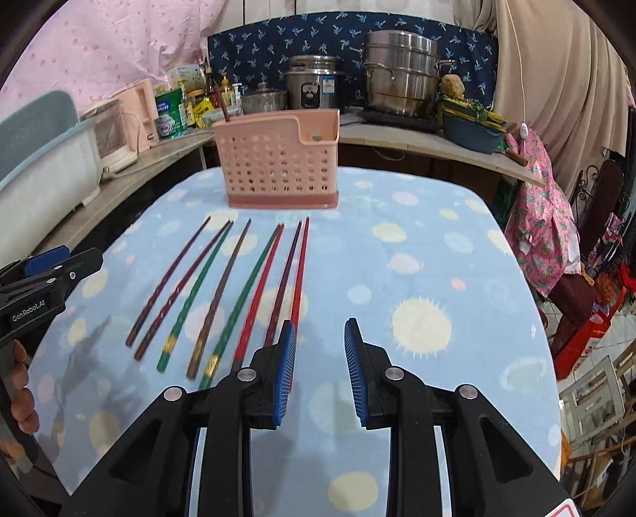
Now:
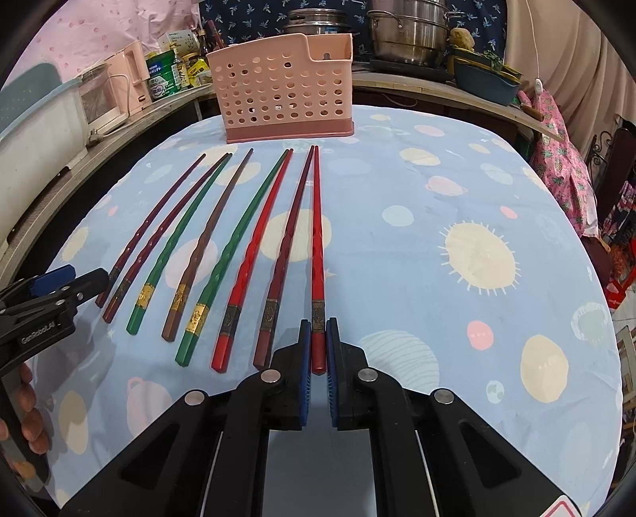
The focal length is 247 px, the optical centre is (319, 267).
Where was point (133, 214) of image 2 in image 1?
[150, 268]
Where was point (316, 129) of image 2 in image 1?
[305, 202]
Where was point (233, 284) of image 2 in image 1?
[237, 343]
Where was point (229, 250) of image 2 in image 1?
[233, 317]
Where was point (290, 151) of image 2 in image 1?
[282, 227]
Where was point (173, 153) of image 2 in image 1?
[181, 208]
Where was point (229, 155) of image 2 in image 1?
[231, 223]
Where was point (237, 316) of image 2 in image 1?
[241, 366]
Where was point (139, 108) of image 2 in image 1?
[147, 146]
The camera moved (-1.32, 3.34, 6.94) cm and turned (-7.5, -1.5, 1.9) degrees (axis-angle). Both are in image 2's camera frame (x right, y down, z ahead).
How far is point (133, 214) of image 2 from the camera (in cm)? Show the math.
Match in image 1: (150, 268)
Lens distortion: too large to triangulate
Estimated depth ~ 22.3 cm
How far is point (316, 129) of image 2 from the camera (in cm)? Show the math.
Match in image 1: (305, 202)
Lens distortion: too large to triangulate
Estimated depth ~ 28.8 cm
